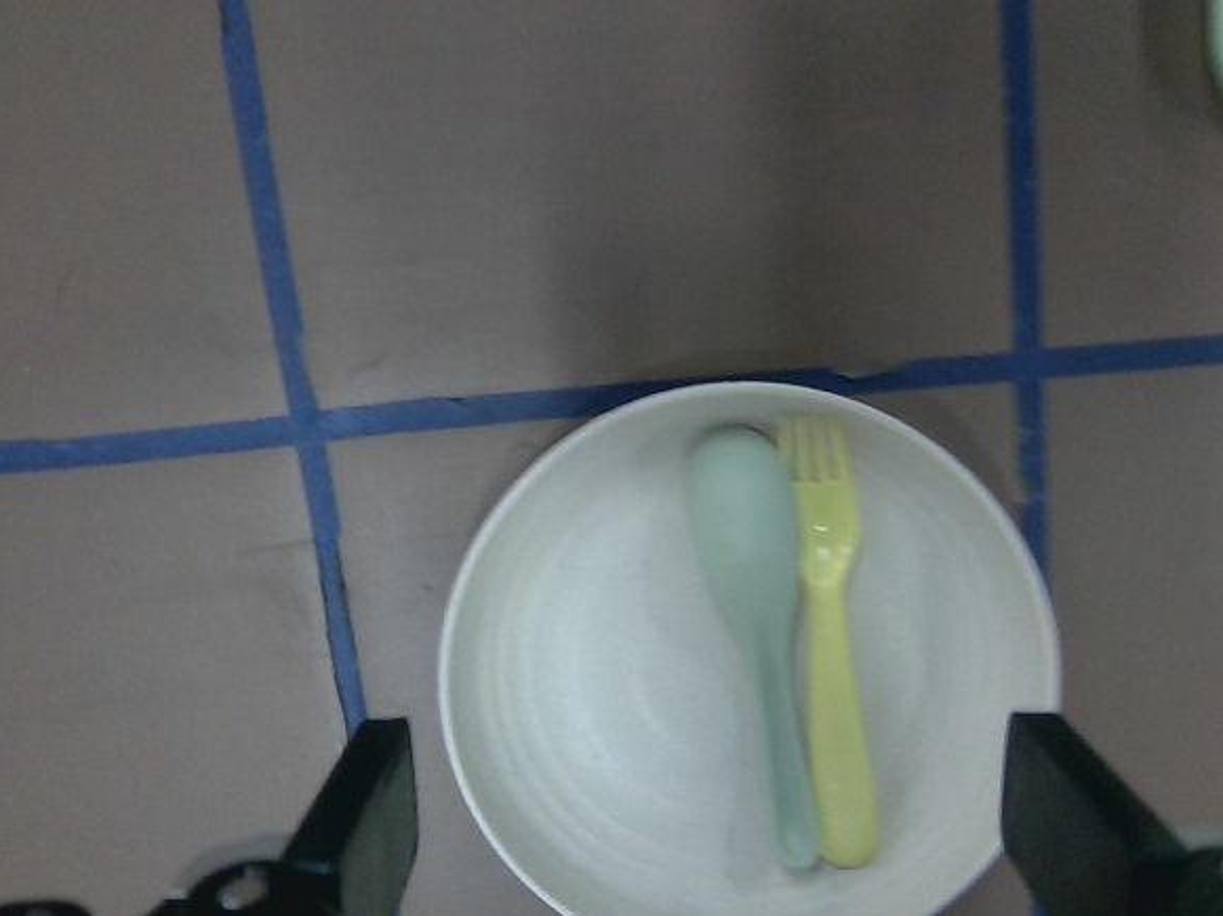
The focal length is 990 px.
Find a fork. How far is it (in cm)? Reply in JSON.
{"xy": [813, 443], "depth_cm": 31.5}
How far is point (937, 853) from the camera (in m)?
0.346
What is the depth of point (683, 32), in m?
0.304
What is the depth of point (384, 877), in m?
0.127
